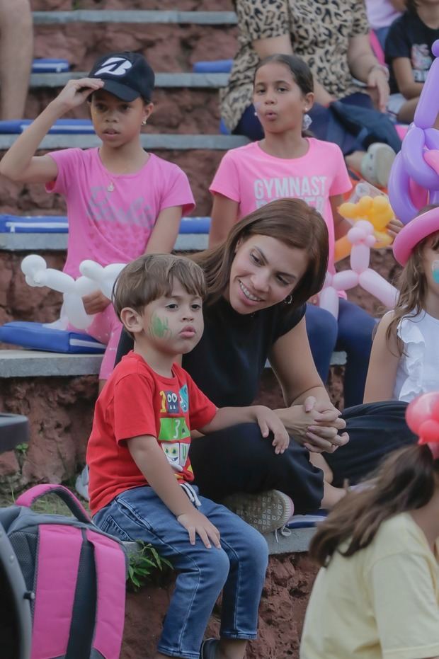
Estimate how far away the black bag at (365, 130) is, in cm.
971.9
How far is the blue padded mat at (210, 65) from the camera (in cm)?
1148.4
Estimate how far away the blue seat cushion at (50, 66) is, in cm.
1100.0
